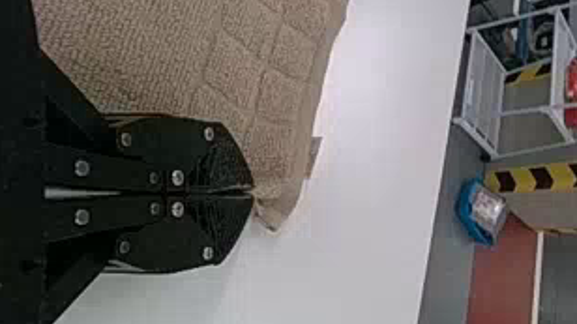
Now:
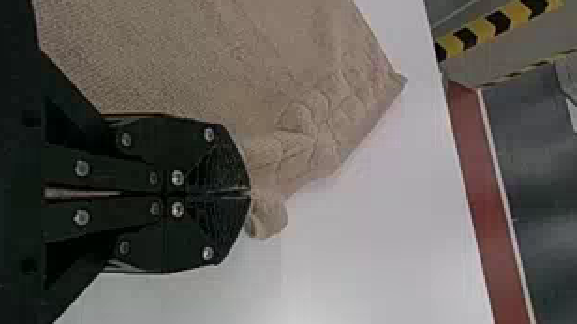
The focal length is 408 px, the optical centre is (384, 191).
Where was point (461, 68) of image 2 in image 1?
[527, 206]
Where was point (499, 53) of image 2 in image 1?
[574, 205]
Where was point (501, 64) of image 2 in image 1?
[572, 216]
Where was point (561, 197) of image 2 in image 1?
out of view
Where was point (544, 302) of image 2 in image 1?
out of view
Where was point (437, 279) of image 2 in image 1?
out of view
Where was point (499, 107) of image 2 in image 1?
[558, 256]
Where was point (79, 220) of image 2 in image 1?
on the gripper
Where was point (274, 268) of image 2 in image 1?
out of view
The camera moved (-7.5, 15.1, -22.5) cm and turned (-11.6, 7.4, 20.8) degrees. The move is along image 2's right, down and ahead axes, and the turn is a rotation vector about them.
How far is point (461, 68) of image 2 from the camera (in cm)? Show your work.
In image 1: (527, 206)
Lens distortion: small
Without the rotation = (527, 206) rotated by (11.6, -7.4, -20.8) degrees = (455, 83)
Disparity in y = 83 - 68 = 15 px
Pixels from centre = 83 - 191 = -108 px
Depth = (focal length * move down - pixels from centre * move ahead) / disparity = (408 * 15.1 - (-108) * (-22.5)) / 15 = (6160.8 - 2430) / 15 = 3730.8 / 15 = 248.7 cm
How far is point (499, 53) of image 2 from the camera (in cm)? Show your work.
In image 1: (574, 205)
Lens distortion: small
Without the rotation = (574, 205) rotated by (11.6, -7.4, -20.8) degrees = (497, 67)
Disparity in y = 67 - 53 = 14 px
Pixels from centre = 67 - 191 = -124 px
Depth = (focal length * move down - pixels from centre * move ahead) / disparity = (408 * 15.1 - (-124) * (-22.5)) / 14 = (6160.8 - 2790) / 14 = 3370.8 / 14 = 240.8 cm
